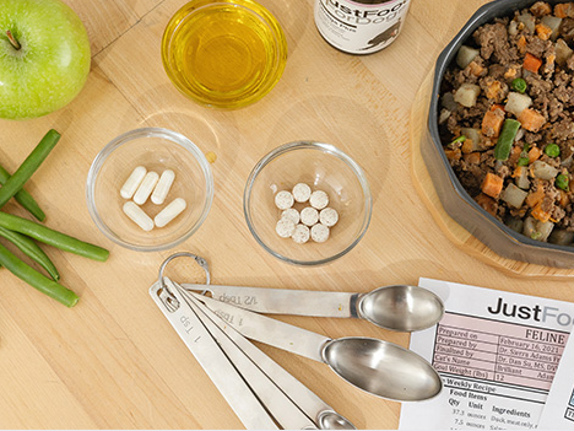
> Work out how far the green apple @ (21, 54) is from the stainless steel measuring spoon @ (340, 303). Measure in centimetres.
22.4
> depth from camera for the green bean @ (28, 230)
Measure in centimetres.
66.1
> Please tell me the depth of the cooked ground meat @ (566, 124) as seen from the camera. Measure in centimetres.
63.6
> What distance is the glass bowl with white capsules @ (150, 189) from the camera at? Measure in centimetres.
68.4
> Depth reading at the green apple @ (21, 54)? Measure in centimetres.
65.3
